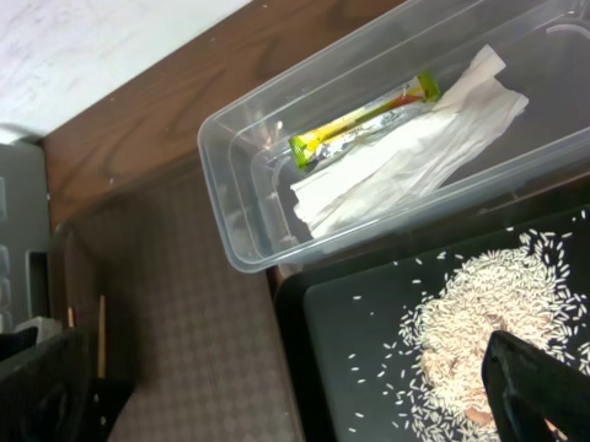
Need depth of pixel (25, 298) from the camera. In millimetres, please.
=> 468 mm
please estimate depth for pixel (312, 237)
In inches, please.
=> 14.4 in
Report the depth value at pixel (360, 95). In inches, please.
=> 14.4 in
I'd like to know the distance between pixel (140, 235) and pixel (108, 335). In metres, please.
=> 0.121 m
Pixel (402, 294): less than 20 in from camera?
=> yes
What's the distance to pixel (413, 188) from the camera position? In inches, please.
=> 13.3 in
